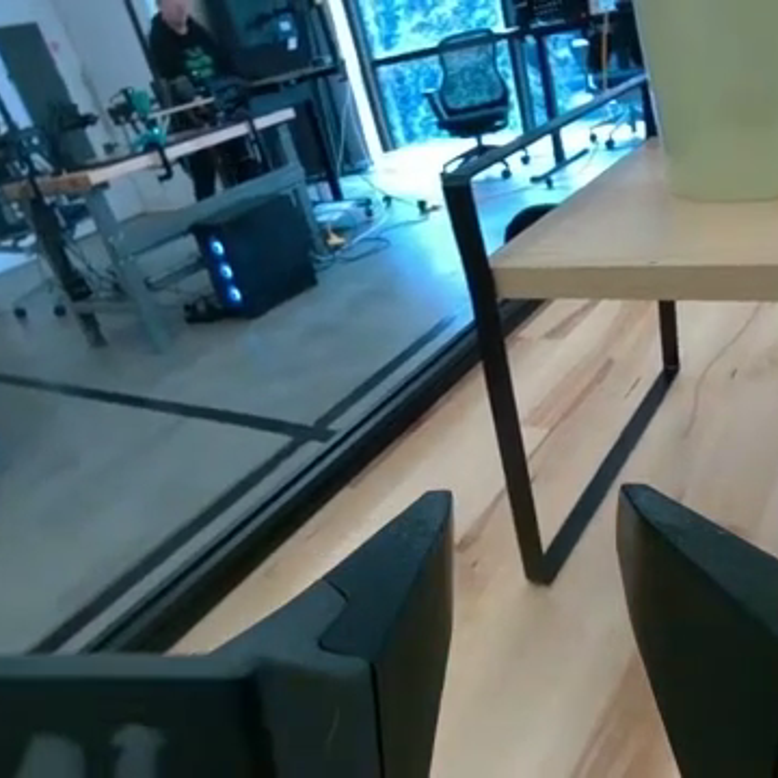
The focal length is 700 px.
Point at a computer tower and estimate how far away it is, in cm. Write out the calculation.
Location: (256, 245)
Edges: (209, 277), (310, 239)
Size in the image = √((310 − 209)² + (277 − 239)²) = 108 px
Physical size ≈ 52.4 cm
Depth = focal length × physical size ÷ size in the image = 700 × 52.4 ÷ 108 = 339.6 cm
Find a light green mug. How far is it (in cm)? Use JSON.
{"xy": [770, 68], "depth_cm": 22.7}
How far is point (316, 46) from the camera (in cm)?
396.0
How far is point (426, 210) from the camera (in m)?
4.468
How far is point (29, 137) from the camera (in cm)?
310.9
